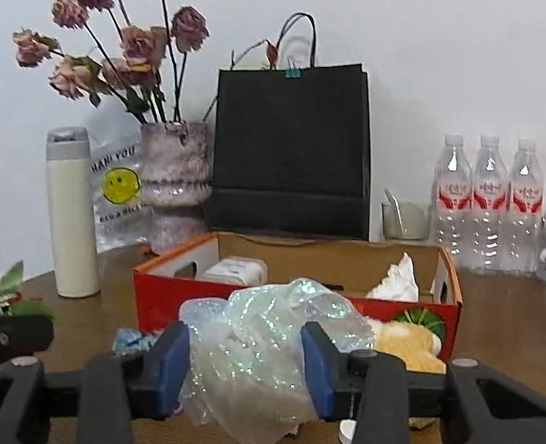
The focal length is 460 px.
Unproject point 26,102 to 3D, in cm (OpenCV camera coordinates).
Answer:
(-61.3, -30.3, 101.0)

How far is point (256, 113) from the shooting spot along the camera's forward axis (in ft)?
2.41

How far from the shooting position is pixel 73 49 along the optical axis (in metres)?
0.92

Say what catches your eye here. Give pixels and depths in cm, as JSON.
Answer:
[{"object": "wrap", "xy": [268, 335], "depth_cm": 14.3}]

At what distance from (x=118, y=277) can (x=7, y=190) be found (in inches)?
24.88

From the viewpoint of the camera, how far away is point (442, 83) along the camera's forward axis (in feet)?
2.38

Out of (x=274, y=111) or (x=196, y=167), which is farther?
(x=196, y=167)

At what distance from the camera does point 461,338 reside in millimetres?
477

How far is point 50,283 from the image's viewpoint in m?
0.65

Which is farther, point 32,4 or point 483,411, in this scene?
point 32,4

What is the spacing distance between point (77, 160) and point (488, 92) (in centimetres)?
65.3

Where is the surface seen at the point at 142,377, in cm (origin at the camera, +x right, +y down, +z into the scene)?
(-2.9, 3.5, 9.6)

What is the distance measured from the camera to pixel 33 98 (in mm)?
1000

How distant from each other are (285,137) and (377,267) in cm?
25.2

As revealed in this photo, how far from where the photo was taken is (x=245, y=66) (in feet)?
2.58

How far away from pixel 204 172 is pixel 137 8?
0.40m

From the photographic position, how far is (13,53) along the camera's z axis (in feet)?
3.28

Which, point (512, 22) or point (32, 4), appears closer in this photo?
point (512, 22)
